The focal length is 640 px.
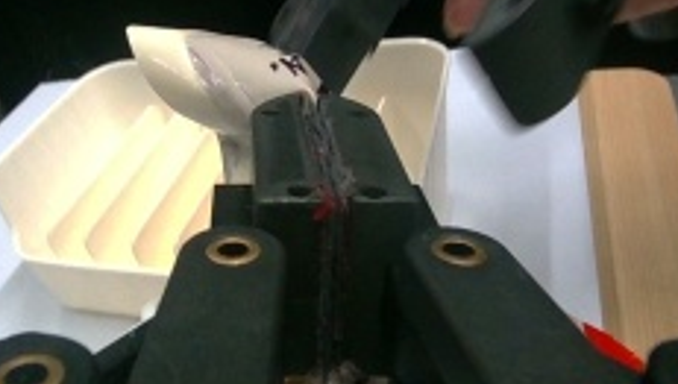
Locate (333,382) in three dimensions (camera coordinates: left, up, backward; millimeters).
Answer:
(1, -25, -89)

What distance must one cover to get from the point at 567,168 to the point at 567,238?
0.056 meters

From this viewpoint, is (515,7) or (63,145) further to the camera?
(63,145)

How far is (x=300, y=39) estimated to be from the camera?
0.131 meters

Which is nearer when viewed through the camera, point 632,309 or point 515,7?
point 515,7

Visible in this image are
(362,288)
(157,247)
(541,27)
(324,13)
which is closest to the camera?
(362,288)

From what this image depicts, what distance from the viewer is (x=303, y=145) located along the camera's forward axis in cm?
9.1

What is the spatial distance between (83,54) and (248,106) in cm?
142.2

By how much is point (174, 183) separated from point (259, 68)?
0.242m

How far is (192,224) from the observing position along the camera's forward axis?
0.306 metres

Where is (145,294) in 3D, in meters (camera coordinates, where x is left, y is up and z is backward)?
(0.098, -0.051, -0.315)

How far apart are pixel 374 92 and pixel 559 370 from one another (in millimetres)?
310

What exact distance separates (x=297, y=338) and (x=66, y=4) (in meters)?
1.405

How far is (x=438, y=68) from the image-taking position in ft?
1.100

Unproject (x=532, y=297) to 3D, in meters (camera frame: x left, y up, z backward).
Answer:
(-0.019, -0.010, -0.069)

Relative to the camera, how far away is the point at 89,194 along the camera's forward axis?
0.341m

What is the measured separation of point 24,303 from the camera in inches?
14.59

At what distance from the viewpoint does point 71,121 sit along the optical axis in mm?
377

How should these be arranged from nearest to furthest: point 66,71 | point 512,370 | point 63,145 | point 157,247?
point 512,370 < point 157,247 < point 63,145 < point 66,71

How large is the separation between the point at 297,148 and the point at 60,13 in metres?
1.421

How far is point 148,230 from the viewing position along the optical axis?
0.309 meters

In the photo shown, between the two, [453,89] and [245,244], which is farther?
[453,89]

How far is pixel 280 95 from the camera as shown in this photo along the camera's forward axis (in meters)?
0.104
